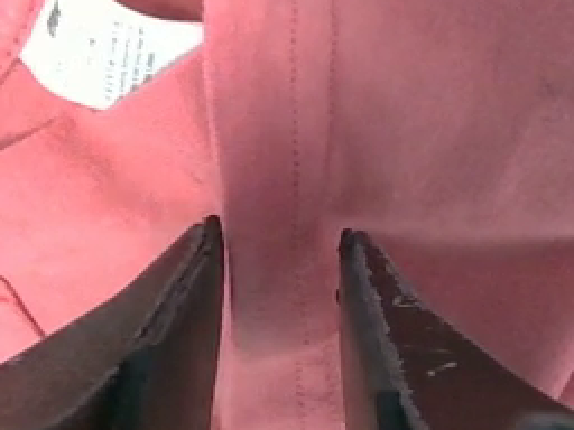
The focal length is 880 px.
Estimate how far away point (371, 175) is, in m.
0.146
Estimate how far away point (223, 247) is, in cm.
14.8
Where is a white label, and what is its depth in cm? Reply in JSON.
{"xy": [97, 48], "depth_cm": 15.0}
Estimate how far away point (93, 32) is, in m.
0.148
